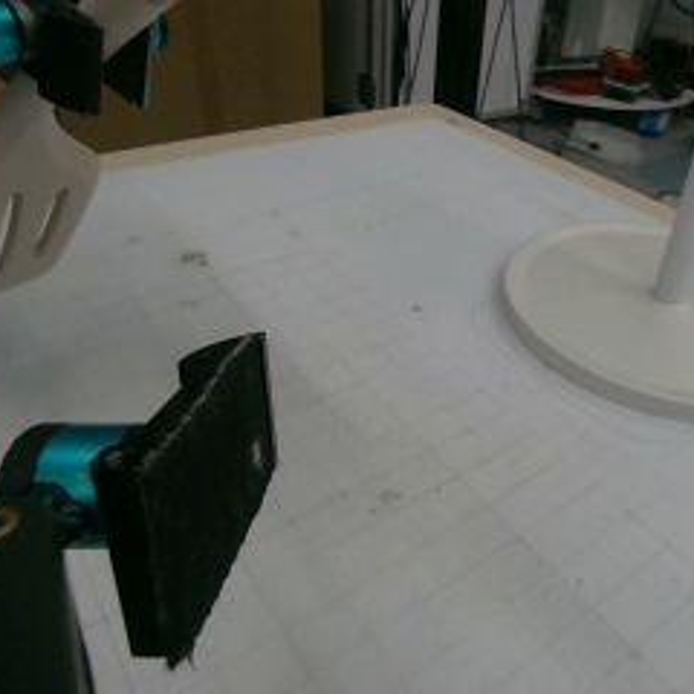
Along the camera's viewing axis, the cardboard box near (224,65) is 175.9 centimetres out.
